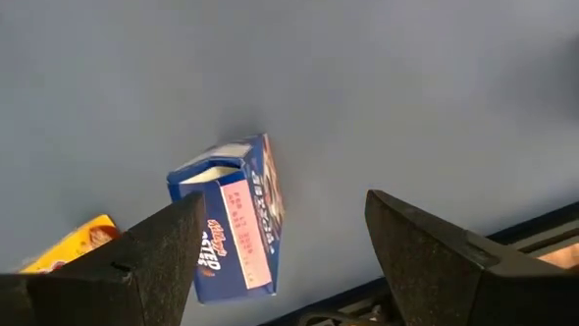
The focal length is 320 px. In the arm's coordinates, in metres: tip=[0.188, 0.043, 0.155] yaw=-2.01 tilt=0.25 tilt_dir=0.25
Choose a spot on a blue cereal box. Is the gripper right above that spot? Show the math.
Blue cereal box: at (231, 219)
Where the gripper would land: (307, 144)
Gap right in the image ≈ -0.033 m
Gap up in the image ≈ -0.021 m
Image right, in the arm's axes = (cos(yaw), sin(yaw)) = (cos(-2.01), sin(-2.01)) = (-0.425, -0.905)
Image up, in the arm's axes = (-sin(yaw), cos(yaw)) = (0.905, -0.425)
Move = gap right × image right + gap up × image up = -0.033 × (-0.425, -0.905) + (-0.021) × (0.905, -0.425) = (-0.005, 0.039) m
New position = tip + move = (0.188, 0.043) + (-0.005, 0.039) = (0.183, 0.082) m
Length of the move = √((-0.005)² + 0.039²) = 0.039 m
Lined up (within 0.02 m)? 0.039 ≥ 0.02, so no
